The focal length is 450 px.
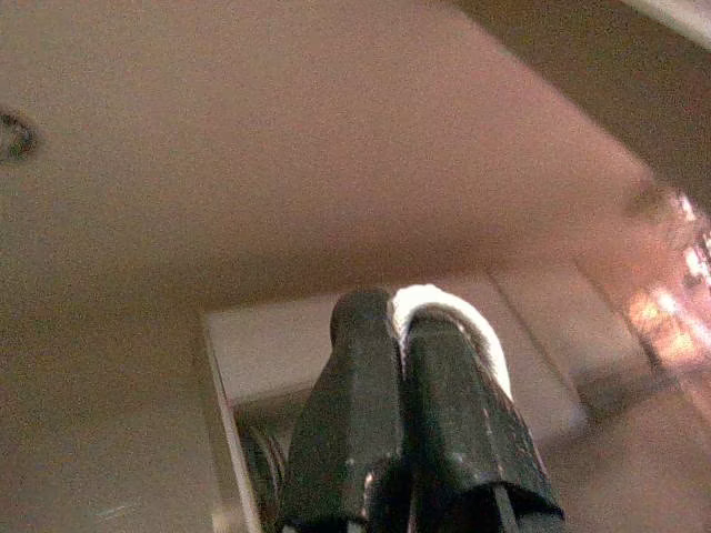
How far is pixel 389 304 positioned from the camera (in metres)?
0.083

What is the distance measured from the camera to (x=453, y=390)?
2.52 inches

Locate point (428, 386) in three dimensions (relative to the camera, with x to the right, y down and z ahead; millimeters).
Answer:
(10, 18, 66)

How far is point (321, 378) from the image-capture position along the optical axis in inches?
2.82

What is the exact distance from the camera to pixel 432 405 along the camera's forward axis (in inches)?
2.48

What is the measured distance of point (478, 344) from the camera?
0.283ft

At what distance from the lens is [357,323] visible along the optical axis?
0.250ft

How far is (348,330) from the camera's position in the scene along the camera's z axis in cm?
7.6

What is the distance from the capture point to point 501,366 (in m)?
0.087

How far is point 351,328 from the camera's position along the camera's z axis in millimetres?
76
